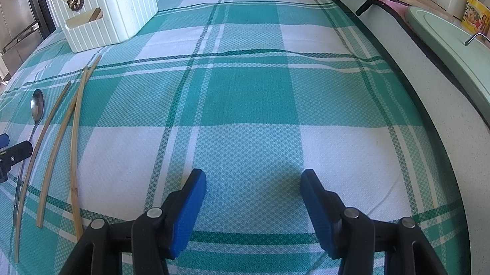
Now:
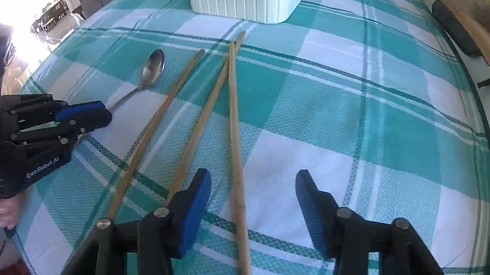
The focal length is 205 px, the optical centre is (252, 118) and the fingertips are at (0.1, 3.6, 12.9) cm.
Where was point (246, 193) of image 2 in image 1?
[80, 180]
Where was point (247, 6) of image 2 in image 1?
[102, 33]
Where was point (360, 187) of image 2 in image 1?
[172, 153]
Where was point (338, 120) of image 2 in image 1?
[155, 99]
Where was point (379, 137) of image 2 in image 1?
[200, 100]
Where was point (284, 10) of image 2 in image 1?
[131, 25]
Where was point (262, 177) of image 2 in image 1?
[91, 164]
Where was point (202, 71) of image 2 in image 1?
[67, 98]
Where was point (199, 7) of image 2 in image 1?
[74, 47]
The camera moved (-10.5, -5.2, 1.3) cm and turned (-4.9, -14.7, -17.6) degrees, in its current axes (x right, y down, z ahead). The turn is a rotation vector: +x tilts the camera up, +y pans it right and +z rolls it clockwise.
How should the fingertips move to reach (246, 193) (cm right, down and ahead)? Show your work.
Match in image 1: (80, 180)
Lens distortion: too large to triangulate
Depth by eye ≈ 13.5 cm
Right of the camera ≈ -0.4 cm
Down from the camera ≈ 5.2 cm
Offset = (right, down, depth) - fingertips = (-0.4, 5.2, 13.5) - (0.1, 3.6, 12.9) = (-0.5, 1.6, 0.6) cm
Between the fingers? maybe
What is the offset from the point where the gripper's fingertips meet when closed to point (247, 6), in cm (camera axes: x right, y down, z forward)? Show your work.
Match in image 1: (102, 33)
Lens distortion: too large to triangulate
Depth by eye ≈ 24.4 cm
Right of the camera ≈ -0.7 cm
Down from the camera ≈ -15.1 cm
Offset = (right, down, depth) - fingertips = (-0.7, -15.1, 24.4) - (0.1, 3.6, 12.9) = (-0.8, -18.7, 11.5) cm
Between the fingers? no
